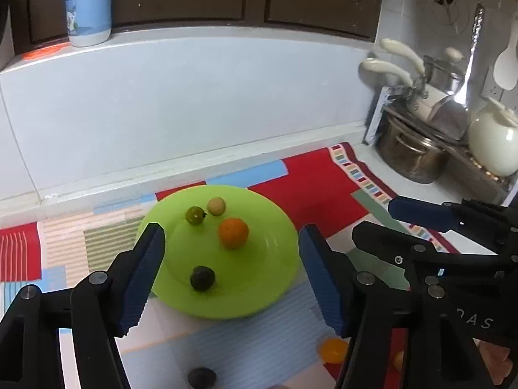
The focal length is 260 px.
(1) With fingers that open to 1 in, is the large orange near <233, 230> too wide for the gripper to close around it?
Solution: yes
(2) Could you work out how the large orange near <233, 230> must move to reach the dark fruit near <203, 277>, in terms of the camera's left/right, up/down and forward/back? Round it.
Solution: left 1 in, then down 2 in, then back 2 in
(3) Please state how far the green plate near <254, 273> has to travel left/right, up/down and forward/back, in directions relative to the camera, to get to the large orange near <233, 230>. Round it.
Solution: left 1 in, then up 2 in, then forward 1 in
